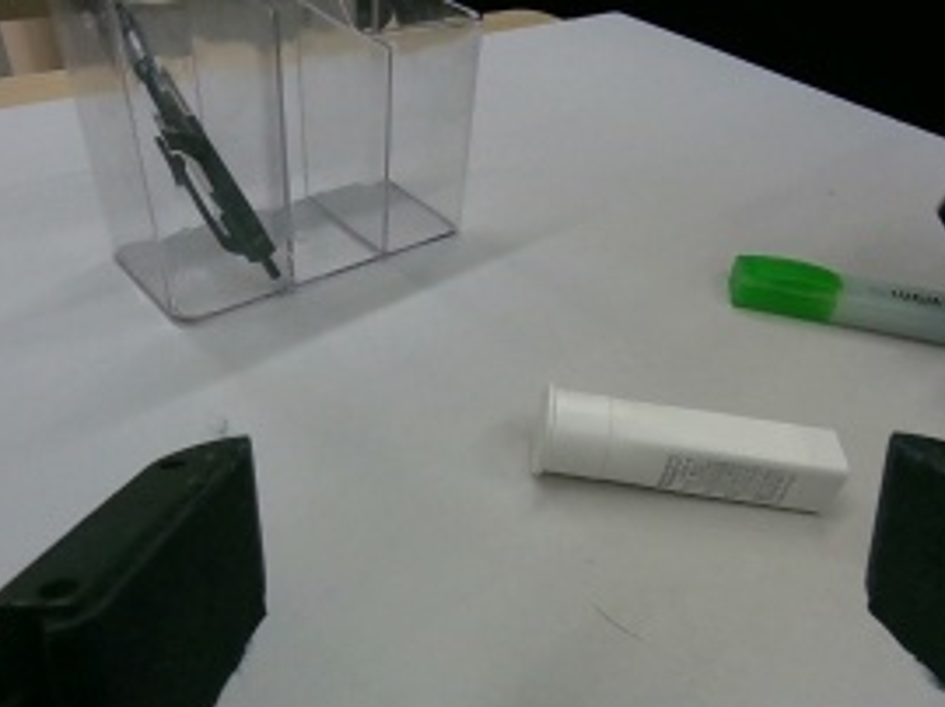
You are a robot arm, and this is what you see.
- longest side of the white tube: 8.8 cm
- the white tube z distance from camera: 21.3 cm
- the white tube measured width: 2.4 cm
